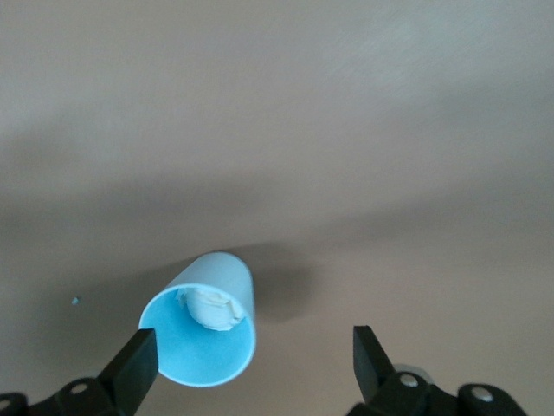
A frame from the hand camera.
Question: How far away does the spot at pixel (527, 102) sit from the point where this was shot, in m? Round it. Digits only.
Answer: 0.25

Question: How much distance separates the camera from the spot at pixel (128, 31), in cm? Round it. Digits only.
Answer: 24

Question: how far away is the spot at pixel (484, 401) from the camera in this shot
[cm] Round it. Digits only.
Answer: 9

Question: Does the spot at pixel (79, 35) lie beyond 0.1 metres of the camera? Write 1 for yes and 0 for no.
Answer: 1

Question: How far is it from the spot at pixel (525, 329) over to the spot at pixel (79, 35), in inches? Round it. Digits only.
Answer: 17

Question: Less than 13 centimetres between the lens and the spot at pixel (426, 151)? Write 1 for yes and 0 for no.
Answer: 0

